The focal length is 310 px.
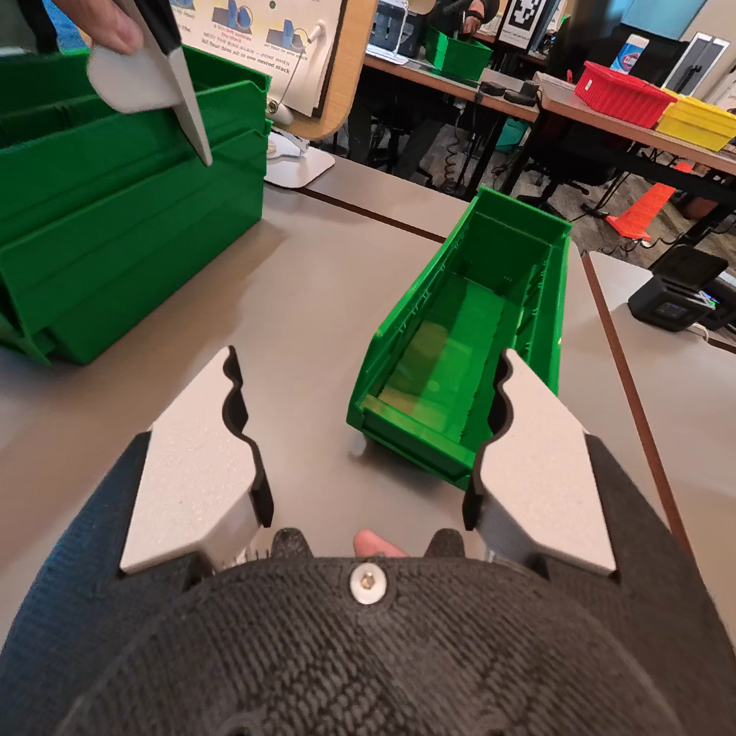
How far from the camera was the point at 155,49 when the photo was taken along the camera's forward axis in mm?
179

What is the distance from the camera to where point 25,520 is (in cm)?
17.0

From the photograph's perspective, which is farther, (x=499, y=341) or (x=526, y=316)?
(x=499, y=341)

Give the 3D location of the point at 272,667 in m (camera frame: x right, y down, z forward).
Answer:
(-0.013, 0.040, 0.041)

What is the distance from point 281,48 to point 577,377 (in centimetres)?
48.0

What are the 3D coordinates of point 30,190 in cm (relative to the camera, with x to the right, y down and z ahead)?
(-16.6, -8.7, 15.2)

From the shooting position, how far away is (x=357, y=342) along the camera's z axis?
303 millimetres

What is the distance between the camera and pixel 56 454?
0.192m

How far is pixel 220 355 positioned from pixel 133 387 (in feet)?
0.536

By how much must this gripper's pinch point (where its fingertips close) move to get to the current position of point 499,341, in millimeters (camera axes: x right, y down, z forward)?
(133, -12, 160)

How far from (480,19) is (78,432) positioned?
207.2cm

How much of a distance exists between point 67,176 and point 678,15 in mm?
7499

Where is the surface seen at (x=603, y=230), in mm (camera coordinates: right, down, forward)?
(2000, -1162, 2618)

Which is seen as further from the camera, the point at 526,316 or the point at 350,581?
the point at 526,316

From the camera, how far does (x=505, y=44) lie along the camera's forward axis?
181.8 centimetres

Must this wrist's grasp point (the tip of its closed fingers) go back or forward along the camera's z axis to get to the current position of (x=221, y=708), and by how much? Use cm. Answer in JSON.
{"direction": "back", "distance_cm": 11.4}

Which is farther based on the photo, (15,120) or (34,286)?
(15,120)

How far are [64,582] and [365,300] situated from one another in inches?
12.38

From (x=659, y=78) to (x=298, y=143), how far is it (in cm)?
243.7

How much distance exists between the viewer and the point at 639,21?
424.6 centimetres

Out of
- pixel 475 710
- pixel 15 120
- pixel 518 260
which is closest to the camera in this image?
pixel 475 710

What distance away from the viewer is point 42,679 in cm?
4.3

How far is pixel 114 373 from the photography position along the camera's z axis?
0.760 ft

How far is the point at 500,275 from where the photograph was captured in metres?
0.384

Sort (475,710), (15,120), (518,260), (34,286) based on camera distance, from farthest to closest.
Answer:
(518,260), (15,120), (34,286), (475,710)

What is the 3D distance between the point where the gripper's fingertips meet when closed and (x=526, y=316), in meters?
0.199

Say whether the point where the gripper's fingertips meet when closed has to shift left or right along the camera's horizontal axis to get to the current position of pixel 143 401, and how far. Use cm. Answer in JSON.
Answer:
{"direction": "left", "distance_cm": 16.2}
